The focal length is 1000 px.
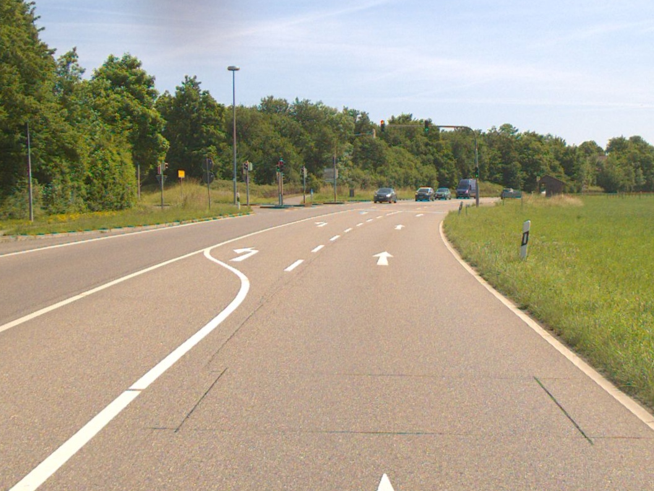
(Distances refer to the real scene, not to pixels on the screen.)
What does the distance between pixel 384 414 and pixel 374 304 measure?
6.76 m

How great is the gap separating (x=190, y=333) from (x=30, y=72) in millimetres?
34004

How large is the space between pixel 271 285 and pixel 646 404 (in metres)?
9.63

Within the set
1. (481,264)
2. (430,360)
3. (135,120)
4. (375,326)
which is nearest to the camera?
(430,360)

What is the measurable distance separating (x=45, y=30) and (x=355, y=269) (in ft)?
84.1

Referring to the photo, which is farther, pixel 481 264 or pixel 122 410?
pixel 481 264

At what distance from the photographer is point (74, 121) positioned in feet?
178

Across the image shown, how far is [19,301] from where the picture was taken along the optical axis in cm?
1359

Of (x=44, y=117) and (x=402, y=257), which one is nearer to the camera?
(x=402, y=257)

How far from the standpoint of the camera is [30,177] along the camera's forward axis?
4717 centimetres

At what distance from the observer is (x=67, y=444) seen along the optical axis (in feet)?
20.1

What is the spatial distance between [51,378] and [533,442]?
13.4ft

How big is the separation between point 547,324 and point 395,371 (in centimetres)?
361

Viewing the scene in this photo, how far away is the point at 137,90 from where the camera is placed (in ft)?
214

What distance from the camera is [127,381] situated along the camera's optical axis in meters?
8.17

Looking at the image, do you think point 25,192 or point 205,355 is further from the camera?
point 25,192

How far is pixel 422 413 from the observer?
7.04 meters

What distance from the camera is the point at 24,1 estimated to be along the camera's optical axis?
134 feet

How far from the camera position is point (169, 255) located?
2340 centimetres

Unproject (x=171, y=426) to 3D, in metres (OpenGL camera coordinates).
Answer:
(-1.02, -1.12, -6.65)

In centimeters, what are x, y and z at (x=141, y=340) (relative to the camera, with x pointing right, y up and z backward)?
(-186, -91, -1021)

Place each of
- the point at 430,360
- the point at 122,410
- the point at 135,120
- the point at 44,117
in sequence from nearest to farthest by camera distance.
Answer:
1. the point at 122,410
2. the point at 430,360
3. the point at 44,117
4. the point at 135,120

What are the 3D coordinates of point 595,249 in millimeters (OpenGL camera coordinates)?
(6603, -101, -24371)
